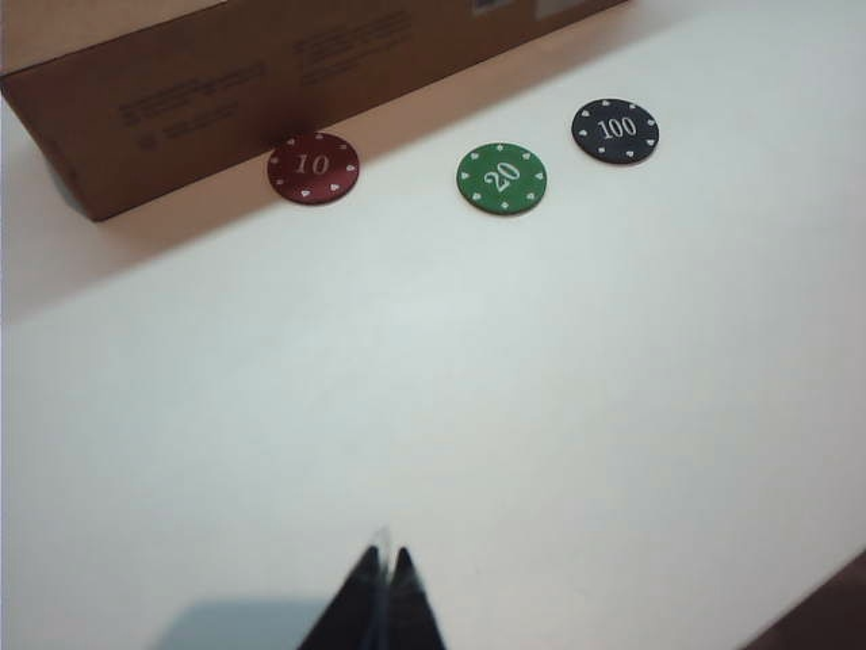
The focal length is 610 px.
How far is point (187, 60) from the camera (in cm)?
21.7
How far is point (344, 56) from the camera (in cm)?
25.2
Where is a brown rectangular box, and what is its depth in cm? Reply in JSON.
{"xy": [204, 81], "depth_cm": 22.6}
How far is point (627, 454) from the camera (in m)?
0.205
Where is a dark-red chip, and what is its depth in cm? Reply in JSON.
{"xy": [313, 168], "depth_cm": 25.9}
